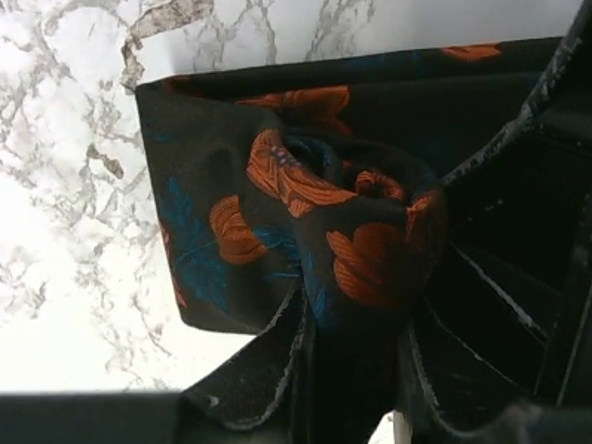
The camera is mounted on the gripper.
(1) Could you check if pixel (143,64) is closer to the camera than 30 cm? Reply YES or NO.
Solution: YES
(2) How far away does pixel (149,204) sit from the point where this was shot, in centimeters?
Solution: 18.7 cm from the camera.
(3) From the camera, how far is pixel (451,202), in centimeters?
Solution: About 13.4 cm.
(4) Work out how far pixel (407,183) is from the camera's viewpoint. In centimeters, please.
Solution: Close to 12.2 cm.
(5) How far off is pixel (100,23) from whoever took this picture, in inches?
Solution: Roughly 6.7 in from the viewpoint.
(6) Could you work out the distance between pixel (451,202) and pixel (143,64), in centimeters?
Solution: roughly 9.8 cm
